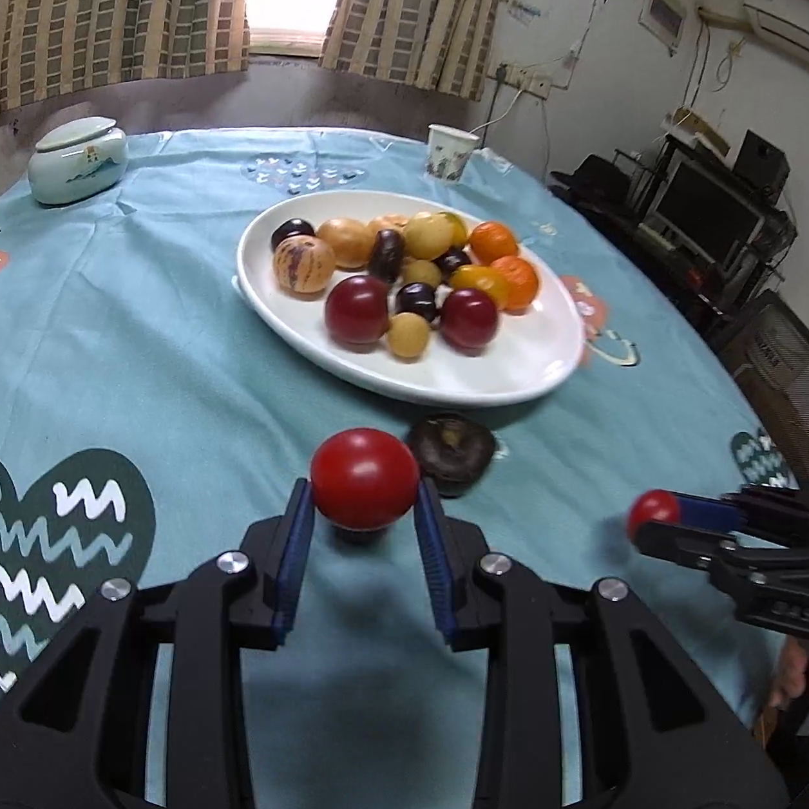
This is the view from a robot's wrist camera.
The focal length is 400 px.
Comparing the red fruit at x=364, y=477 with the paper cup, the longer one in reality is the paper cup.
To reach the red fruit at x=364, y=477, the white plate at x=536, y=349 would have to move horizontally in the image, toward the left.
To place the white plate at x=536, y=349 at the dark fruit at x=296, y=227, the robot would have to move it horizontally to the left in the image.
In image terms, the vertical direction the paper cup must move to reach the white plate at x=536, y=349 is down.
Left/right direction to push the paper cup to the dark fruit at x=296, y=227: left.
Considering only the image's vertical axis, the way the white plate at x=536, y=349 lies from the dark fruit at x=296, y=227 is down.
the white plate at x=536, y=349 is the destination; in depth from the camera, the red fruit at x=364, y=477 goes farther
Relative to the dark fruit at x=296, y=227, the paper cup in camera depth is farther.
